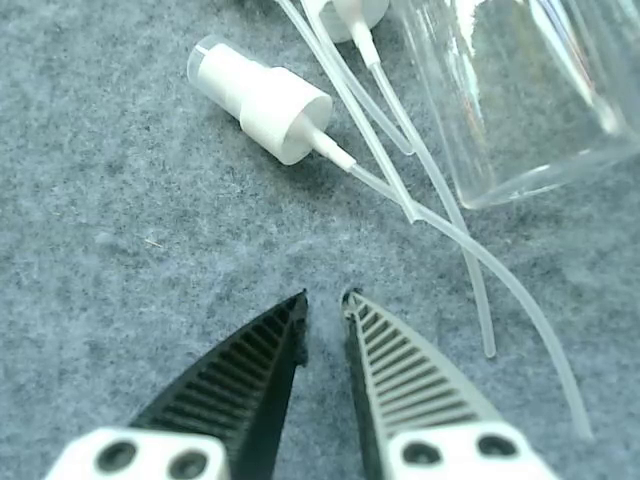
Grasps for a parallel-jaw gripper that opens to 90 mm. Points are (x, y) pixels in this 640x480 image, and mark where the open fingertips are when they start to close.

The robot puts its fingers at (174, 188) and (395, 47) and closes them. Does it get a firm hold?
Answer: No

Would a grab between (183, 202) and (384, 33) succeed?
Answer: No

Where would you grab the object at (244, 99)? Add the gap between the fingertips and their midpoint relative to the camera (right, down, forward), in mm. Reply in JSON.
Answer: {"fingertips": [[166, 90], [407, 154]], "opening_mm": 80, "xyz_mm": [-12, -36, 138]}

